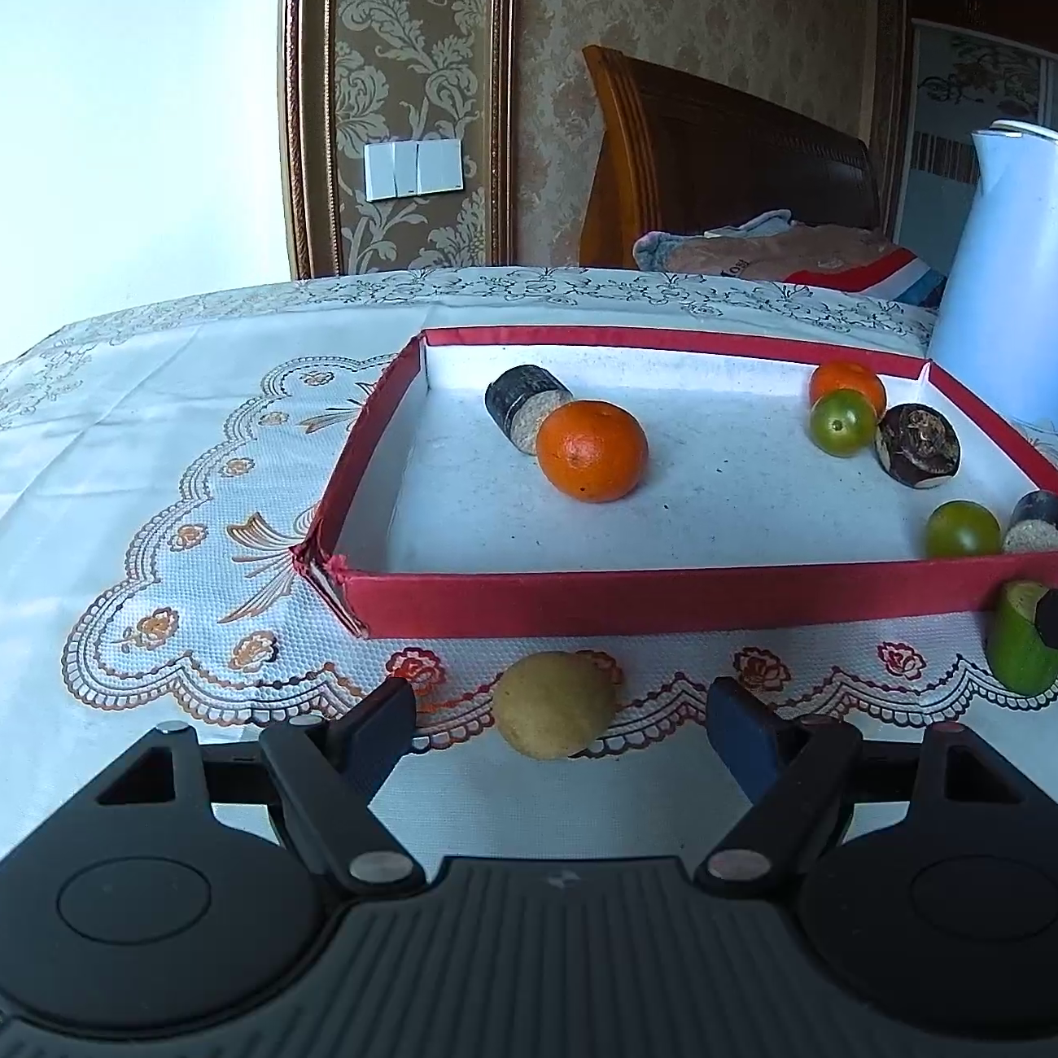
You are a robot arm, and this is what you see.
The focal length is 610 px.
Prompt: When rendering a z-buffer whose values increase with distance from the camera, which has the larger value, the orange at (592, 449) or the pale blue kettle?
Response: the pale blue kettle

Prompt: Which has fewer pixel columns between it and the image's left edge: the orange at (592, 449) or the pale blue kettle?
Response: the orange

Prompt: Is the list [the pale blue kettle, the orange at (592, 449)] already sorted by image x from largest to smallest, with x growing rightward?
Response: yes

